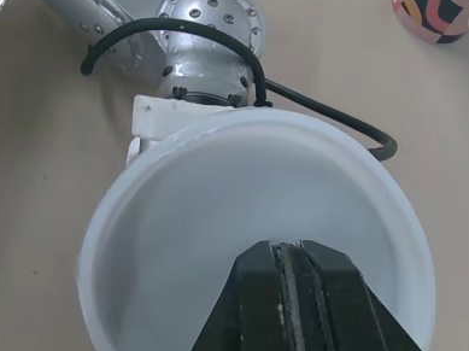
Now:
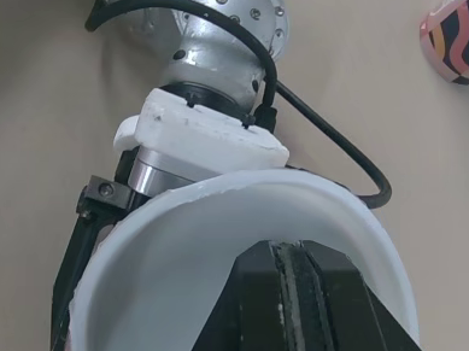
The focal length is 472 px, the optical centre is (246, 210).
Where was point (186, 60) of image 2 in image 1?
[174, 74]
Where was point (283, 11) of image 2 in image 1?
[256, 11]
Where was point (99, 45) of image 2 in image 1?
[98, 89]
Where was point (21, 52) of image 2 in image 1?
[30, 112]
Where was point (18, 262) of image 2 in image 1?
[69, 299]
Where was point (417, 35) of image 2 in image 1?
[391, 9]
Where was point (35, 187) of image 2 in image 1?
[69, 228]
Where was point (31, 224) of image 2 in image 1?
[73, 262]
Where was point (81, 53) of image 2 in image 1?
[83, 100]
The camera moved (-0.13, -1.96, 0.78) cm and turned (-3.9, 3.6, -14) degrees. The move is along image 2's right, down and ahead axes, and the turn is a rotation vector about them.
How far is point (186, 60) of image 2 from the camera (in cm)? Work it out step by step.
Match in image 1: (174, 74)
Lens distortion: small
Corrected for the turn = (174, 74) rotated by (3.9, -3.6, 14) degrees = (182, 20)
Shift in y = 20 - 60 = -40 px
Pixels from centre = 20 - 210 = -190 px
Depth = (focal length · move down - pixels from centre · move ahead) / shift = (472 · (-1.96) - (-190) · 0.78) / (-40) = (-925.12 - (-148.2)) / (-40) = -776.92 / (-40) = 19.4 cm
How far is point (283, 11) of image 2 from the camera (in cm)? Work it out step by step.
Match in image 1: (256, 11)
Lens distortion: small
Corrected for the turn = (256, 11) rotated by (3.9, -3.6, 14) degrees = (280, -22)
Shift in y = -22 - 11 = -33 px
Pixels from centre = -22 - 210 = -232 px
Depth = (focal length · move down - pixels from centre · move ahead) / shift = (472 · (-1.96) - (-232) · 0.78) / (-33) = (-925.12 - (-180.96)) / (-33) = -744.16 / (-33) = 22.6 cm
